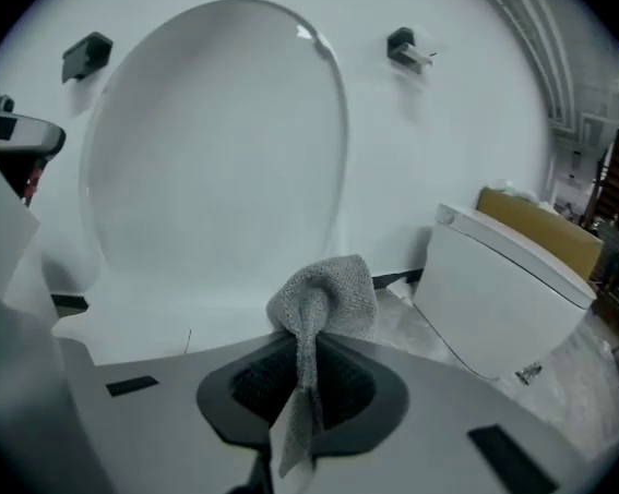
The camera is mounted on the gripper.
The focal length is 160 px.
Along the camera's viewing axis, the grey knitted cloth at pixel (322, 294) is 109 millimetres out.
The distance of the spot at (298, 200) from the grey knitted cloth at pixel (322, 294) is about 110 millimetres.
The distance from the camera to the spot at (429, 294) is 668 millimetres.
